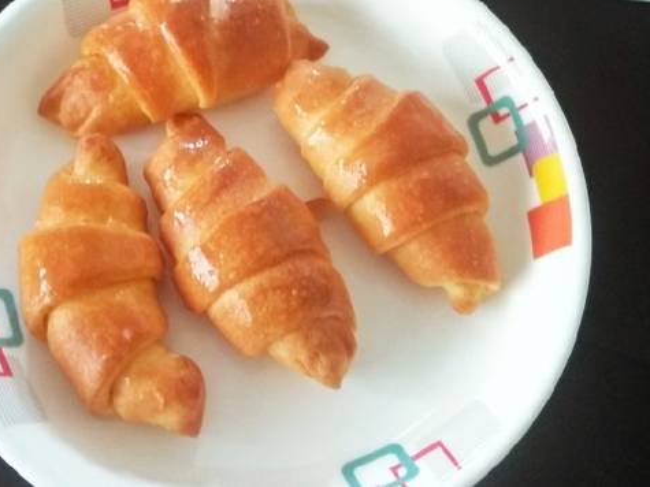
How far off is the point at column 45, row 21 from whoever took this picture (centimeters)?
52.6
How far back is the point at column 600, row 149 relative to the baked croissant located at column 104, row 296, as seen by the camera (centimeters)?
7.5
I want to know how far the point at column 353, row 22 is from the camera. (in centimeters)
55.4
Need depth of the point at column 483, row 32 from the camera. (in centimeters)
53.8
